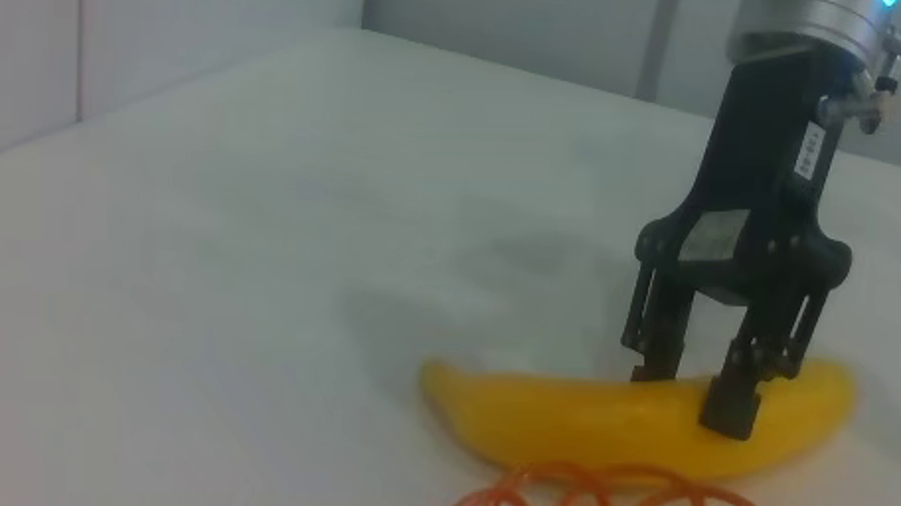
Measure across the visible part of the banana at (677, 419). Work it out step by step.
True span: about 16.4 cm
Edges: (443, 421), (846, 419)
Span in the image = sqrt((846 - 443)^2 + (421 - 419)^2) = 403 px
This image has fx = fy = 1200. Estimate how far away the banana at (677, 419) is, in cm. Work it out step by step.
Distance from the camera = focal length * true span / span in the image = 1200 * 16.4 / 403 = 48.8 cm
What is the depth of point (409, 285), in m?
0.574
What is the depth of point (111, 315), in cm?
51.0
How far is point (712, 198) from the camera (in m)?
0.461
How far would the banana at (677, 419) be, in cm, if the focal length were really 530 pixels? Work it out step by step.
Distance from the camera = focal length * true span / span in the image = 530 * 16.4 / 403 = 21.6 cm
